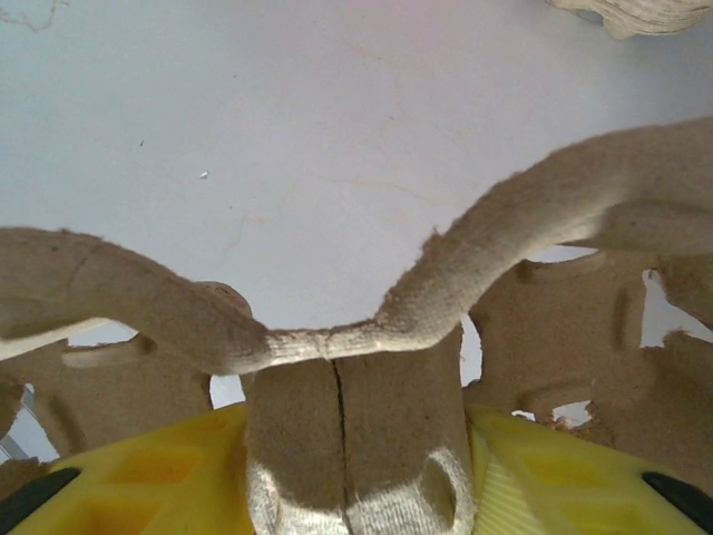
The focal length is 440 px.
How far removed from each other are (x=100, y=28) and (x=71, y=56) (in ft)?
0.09

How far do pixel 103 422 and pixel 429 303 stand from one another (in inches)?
3.03

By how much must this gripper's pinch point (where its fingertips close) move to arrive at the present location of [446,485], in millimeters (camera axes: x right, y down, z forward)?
(12, -2, -31)

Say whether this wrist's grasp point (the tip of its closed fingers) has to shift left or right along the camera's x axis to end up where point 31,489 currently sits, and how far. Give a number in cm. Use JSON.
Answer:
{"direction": "left", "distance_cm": 4.5}

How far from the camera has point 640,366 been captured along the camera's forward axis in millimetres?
98

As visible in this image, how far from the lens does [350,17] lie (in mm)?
296

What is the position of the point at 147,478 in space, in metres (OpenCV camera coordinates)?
(-0.033, 0.034, 0.069)

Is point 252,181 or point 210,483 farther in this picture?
point 252,181

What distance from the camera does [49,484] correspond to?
0.198 ft

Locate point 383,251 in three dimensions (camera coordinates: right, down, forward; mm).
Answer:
(19, -11, 286)

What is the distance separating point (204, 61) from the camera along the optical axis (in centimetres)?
29.8

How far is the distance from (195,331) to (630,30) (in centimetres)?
32.2

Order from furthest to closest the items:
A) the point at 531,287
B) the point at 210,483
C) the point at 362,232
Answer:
the point at 362,232
the point at 531,287
the point at 210,483

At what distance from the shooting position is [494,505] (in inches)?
2.61

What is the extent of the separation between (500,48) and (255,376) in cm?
29.9

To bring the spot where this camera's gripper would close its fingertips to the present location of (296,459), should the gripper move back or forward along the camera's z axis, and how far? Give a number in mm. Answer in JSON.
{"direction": "back", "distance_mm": 31}

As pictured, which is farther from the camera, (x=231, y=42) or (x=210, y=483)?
(x=231, y=42)

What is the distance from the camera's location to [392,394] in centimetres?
6.4

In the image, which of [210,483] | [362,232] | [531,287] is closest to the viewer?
[210,483]

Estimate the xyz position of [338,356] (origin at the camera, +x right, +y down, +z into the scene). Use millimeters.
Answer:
(-2, 13, 65)

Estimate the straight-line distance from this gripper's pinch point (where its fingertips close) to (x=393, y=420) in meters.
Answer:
0.03

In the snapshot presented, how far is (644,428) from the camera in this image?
95 mm

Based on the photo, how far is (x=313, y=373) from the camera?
0.07m

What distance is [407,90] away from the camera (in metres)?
0.29

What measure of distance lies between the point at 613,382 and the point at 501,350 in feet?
0.09

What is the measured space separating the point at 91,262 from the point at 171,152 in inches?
10.25

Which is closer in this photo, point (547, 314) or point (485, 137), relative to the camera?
point (547, 314)
